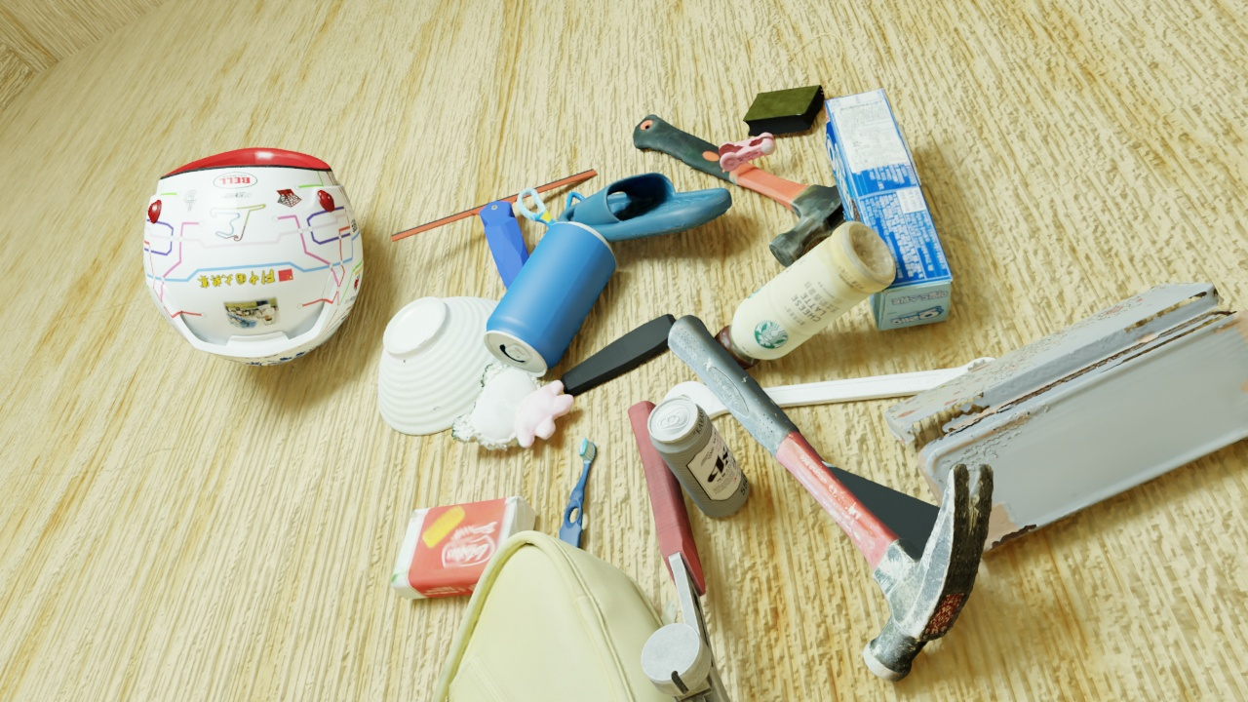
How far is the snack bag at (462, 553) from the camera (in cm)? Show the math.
Opposite edges: (401, 546), (534, 528)
True span ≈ 11.2 cm
Span in the image = √((534 - 401)² + (546 - 528)²) = 134 px
Focal length ≈ 890 px
Depth = focal length · true span / span in the image = 890 · 11.2 / 134 = 74.4 cm
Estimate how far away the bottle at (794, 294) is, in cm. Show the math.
Opposite edges: (733, 357), (883, 240)
True span ≈ 14.9 cm
Span in the image = √((883 - 733)² + (357 - 240)²) = 190 px
Depth = focal length · true span / span in the image = 890 · 14.9 / 190 = 69.8 cm
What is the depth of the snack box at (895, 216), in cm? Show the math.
Opposite edges: (855, 93), (923, 325)
True span ≈ 20.2 cm
Span in the image = √((923 - 855)² + (325 - 93)²) = 242 px
Depth = focal length · true span / span in the image = 890 · 20.2 / 242 = 74.3 cm
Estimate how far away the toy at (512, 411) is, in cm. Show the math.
Opposite edges: (452, 433), (573, 396)
True span ≈ 11.7 cm
Span in the image = √((573 - 452)² + (433 - 396)²) = 127 px
Depth = focal length · true span / span in the image = 890 · 11.7 / 127 = 82.0 cm
